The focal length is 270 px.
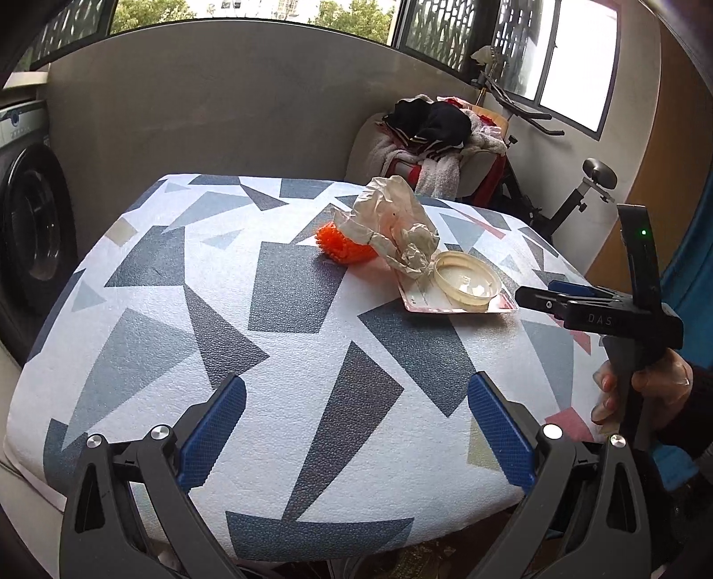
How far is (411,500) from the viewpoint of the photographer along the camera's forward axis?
0.471ft

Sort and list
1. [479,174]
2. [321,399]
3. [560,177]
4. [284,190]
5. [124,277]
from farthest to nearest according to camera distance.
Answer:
[560,177], [479,174], [284,190], [124,277], [321,399]

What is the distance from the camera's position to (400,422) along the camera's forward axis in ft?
0.620

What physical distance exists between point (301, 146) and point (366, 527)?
1.278 metres

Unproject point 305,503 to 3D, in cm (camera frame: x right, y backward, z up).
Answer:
(-3.0, -13.3, -13.0)

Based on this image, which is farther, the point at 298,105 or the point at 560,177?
the point at 560,177

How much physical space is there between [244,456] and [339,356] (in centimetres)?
11.3

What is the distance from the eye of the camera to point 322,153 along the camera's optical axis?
3.813ft

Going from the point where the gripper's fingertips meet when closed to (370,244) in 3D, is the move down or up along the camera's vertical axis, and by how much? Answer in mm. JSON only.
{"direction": "up", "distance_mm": 89}

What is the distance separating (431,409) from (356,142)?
1.260 metres

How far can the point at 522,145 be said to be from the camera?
1.285 m

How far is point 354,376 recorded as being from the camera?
214 mm

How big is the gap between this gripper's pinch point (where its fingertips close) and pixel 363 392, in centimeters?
8.5

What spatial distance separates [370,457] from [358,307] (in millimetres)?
148

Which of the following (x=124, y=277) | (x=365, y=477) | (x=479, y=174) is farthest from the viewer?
(x=479, y=174)

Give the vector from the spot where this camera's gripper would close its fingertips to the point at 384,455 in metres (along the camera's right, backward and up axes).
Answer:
(0.021, -0.037, -0.076)

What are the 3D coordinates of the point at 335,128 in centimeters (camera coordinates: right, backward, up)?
(-8.6, -109.9, 77.6)

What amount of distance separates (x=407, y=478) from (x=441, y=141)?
108.5 cm

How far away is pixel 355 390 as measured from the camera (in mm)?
204

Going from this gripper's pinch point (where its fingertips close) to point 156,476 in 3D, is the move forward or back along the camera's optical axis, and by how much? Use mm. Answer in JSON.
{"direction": "back", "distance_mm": 86}

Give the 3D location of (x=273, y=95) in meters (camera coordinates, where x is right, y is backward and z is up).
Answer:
(-0.318, -0.836, 0.795)

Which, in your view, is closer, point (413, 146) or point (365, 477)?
point (365, 477)

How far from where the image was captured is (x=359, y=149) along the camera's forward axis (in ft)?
3.779

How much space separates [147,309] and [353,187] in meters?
0.455

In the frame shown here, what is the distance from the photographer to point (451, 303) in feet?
0.938

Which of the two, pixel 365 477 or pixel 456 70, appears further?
pixel 456 70

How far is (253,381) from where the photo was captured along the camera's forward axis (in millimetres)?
192
